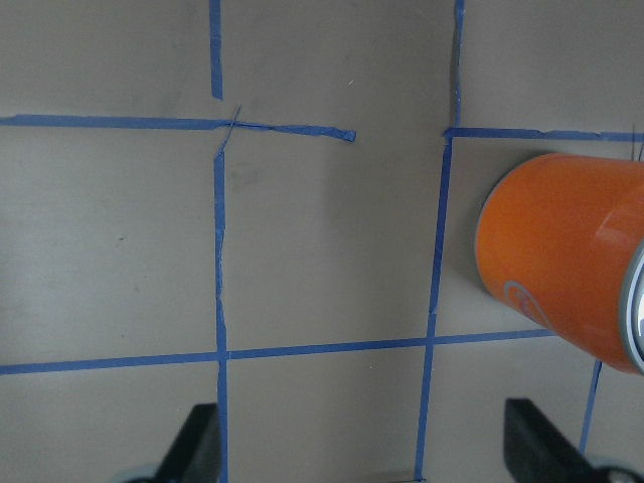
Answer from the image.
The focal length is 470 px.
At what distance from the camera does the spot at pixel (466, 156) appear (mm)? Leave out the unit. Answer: 500
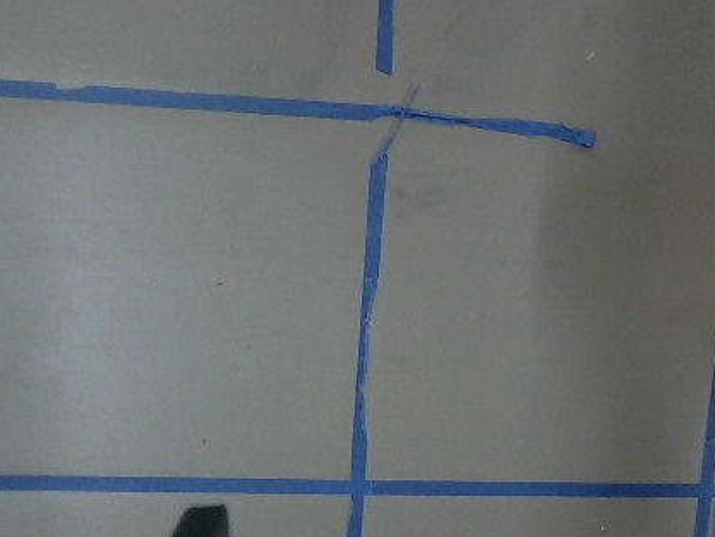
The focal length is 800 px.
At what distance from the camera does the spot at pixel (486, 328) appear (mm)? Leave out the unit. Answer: 507
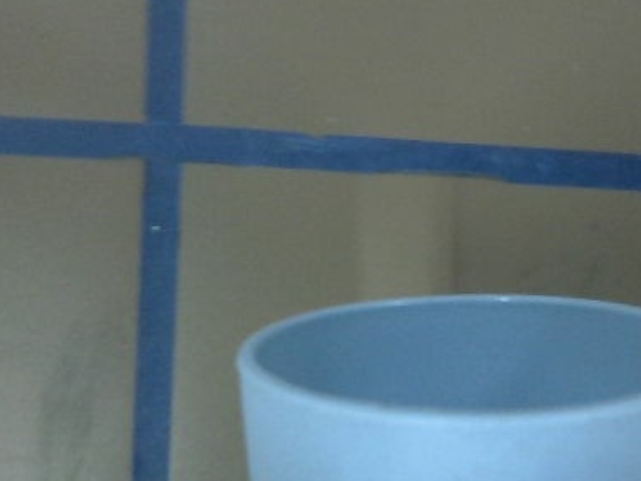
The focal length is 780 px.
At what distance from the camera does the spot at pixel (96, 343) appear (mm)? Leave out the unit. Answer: 227
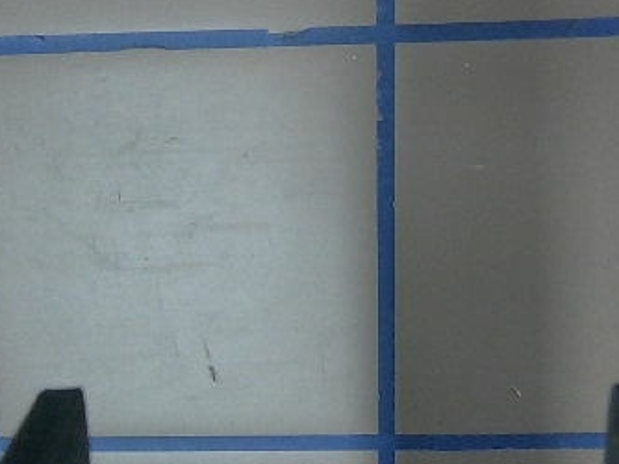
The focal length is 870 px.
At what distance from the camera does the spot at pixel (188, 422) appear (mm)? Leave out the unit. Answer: 516
